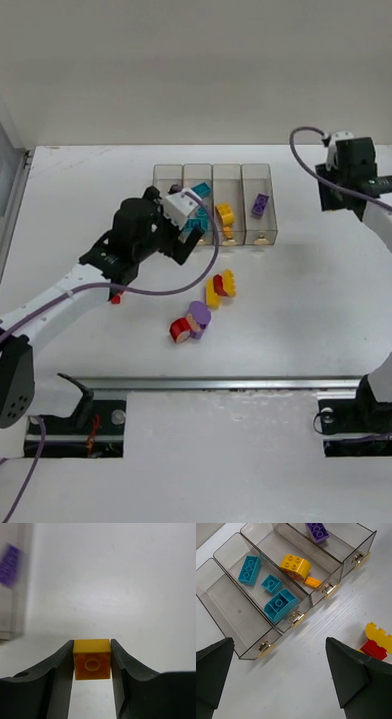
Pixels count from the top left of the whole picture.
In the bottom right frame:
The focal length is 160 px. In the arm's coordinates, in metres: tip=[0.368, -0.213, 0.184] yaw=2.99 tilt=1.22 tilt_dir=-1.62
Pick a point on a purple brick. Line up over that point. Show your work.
Purple brick: pixel (317, 530)
Going straight down, the gripper lands at: (303, 658)
Offset right in the image: about 0.047 m
Offset up in the image: about 0.274 m
Image right, in the arm's axes = (cos(yaw), sin(yaw)) = (cos(2.99), sin(2.99)) = (-0.989, 0.151)
Image up, in the arm's axes = (-sin(yaw), cos(yaw)) = (-0.151, -0.989)
Move = offset right * image right + offset up * image up = 0.047 * (-0.989, 0.151) + 0.274 * (-0.151, -0.989) = (-0.088, -0.264) m
Target = tip + move = (0.368, -0.213) + (-0.088, -0.264) = (0.280, -0.477) m
Length of the move = sqrt((-0.088)^2 + (-0.264)^2) = 0.278 m
Lined up before the move (within 0.02 m)? 0.278 >= 0.02, so no
